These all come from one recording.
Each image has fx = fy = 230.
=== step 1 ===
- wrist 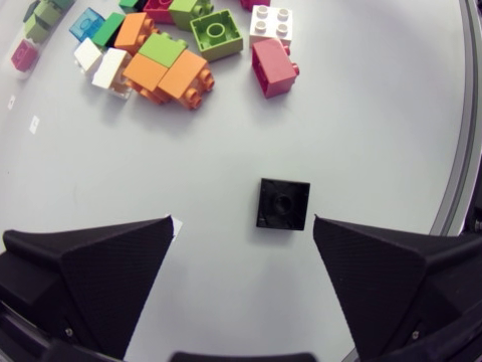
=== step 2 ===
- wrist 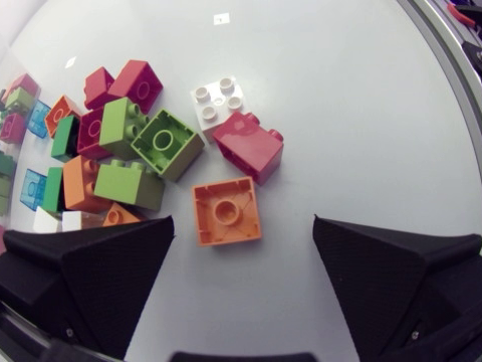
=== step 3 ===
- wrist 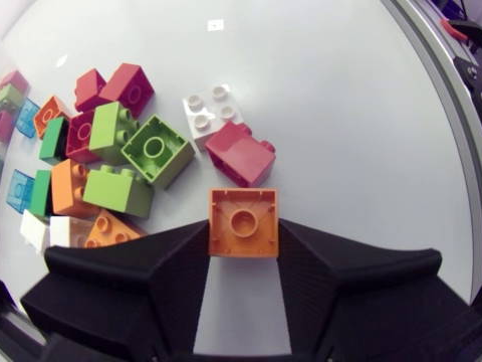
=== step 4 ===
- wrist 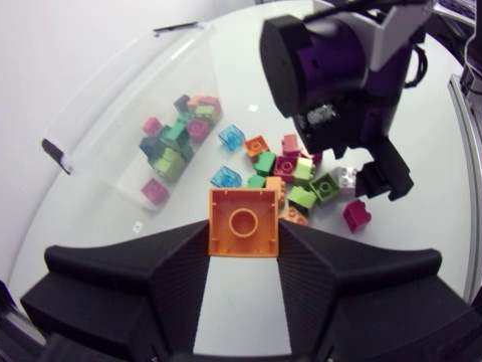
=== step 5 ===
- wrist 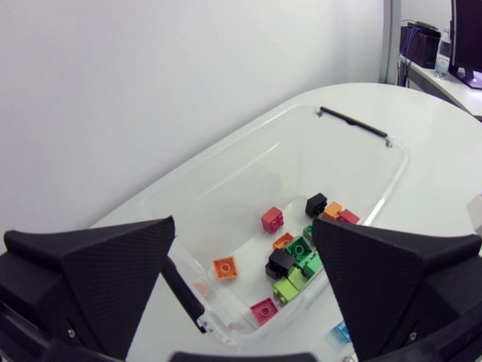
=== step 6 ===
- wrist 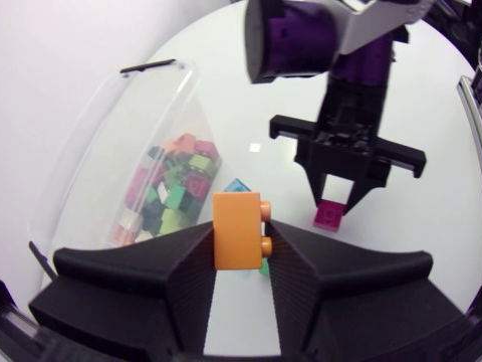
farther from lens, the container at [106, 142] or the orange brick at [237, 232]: The container.
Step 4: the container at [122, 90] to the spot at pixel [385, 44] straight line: 16.1 in.
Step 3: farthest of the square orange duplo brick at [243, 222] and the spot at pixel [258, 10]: The spot at pixel [258, 10].
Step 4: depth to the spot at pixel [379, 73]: 5.3 in.
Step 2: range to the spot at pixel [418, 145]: 5.1 in.
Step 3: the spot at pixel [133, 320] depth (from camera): 1.4 in.
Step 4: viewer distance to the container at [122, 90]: 14.0 in.
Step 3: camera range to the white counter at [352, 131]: 5.8 in.
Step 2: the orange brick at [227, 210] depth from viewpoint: 4.6 in.
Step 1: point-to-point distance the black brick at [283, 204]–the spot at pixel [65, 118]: 8.3 in.
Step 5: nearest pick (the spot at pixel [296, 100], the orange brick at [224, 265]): The orange brick at [224, 265].
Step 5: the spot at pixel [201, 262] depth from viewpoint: 12.7 in.
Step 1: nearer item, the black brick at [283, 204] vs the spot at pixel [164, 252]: The spot at pixel [164, 252].
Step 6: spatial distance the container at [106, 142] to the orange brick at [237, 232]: 12.4 in.
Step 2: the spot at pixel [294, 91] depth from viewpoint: 5.9 in.
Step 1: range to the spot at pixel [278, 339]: 6.8 in.
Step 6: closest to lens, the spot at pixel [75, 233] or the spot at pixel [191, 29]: The spot at pixel [75, 233].
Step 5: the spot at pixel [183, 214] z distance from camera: 10.5 in.
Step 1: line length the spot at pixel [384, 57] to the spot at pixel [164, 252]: 9.1 in.
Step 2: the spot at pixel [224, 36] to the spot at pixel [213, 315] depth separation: 1.9 in.
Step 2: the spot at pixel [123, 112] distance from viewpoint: 4.9 in.
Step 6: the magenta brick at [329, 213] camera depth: 9.9 in.
